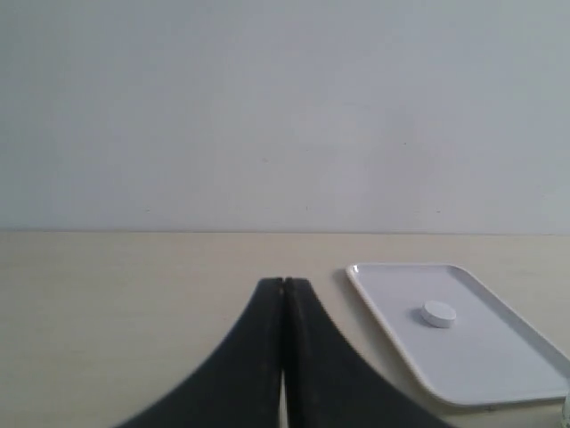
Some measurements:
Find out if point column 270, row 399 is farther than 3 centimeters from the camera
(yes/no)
Yes
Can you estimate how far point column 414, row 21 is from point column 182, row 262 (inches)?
About 18.5 inches
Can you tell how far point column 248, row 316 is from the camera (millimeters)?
About 93 millimeters
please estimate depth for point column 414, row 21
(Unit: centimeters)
About 62.4 centimeters
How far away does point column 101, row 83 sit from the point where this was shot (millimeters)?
About 579 millimeters
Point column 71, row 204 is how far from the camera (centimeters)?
About 64.1 centimeters
